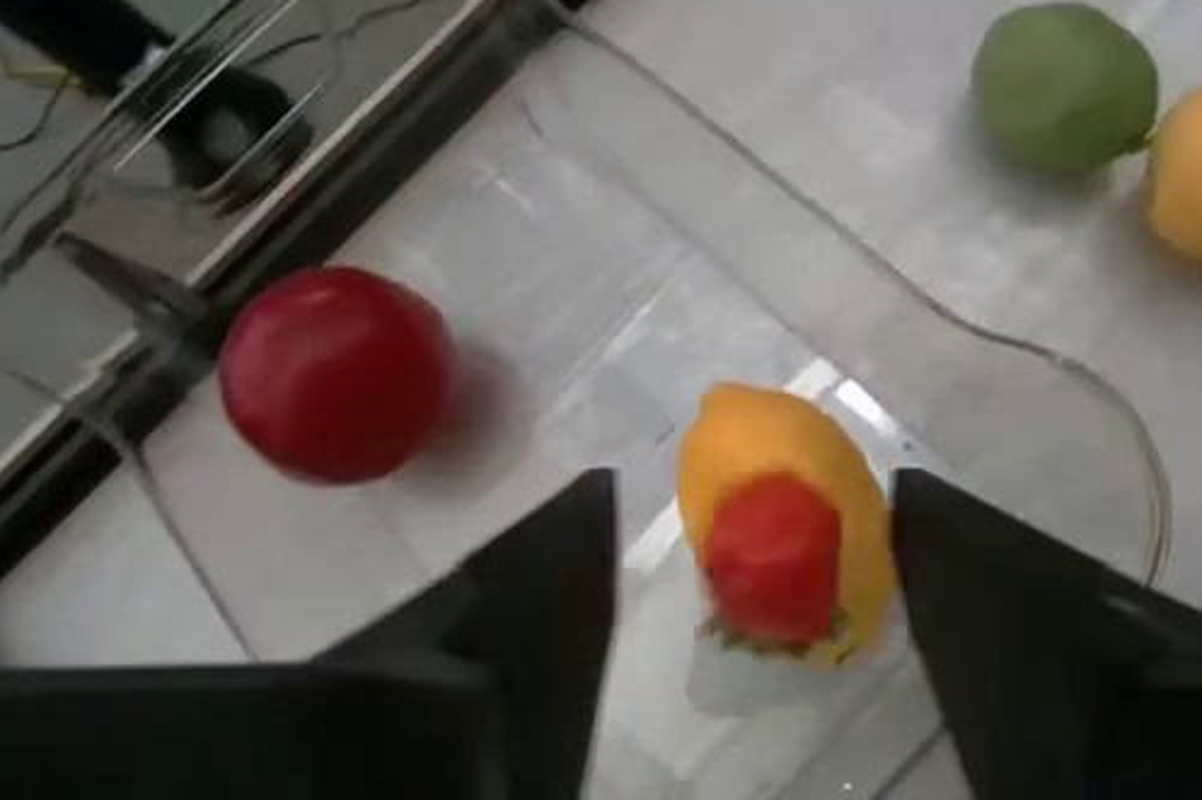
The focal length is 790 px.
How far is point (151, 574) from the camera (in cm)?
29.1
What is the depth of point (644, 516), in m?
0.26
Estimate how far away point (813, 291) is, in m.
0.27
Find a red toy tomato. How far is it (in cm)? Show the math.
Position in the image: (339, 351)
Edge pixels: (233, 324), (437, 425)
Size in the image = sqrt((437 - 233)^2 + (425 - 324)^2) = 228 px
Real size ≈ 6.6 cm
Distance from the camera = focal length * real size / size in the image = 790 * 6.6 / 228 = 22.9 cm
